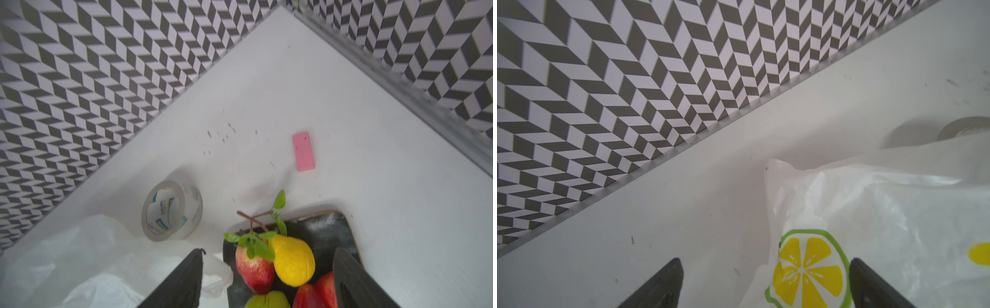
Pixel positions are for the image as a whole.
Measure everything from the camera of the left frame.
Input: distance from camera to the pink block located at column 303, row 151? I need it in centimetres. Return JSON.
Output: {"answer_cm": 29.2}
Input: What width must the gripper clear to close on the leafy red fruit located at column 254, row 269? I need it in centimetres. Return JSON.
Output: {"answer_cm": 5.4}
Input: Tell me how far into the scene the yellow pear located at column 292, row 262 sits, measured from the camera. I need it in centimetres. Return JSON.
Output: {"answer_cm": 20.9}
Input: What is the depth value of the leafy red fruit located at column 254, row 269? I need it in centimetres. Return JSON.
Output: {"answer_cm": 22.5}
